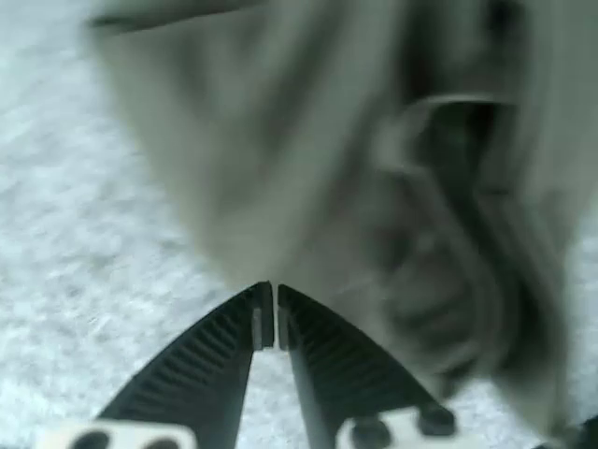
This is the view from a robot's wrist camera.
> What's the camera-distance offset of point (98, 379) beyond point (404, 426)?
Looks like 134 millimeters.
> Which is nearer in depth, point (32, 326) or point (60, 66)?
Point (60, 66), by the look of it.
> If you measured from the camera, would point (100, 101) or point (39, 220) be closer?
Pretty sure it's point (100, 101).
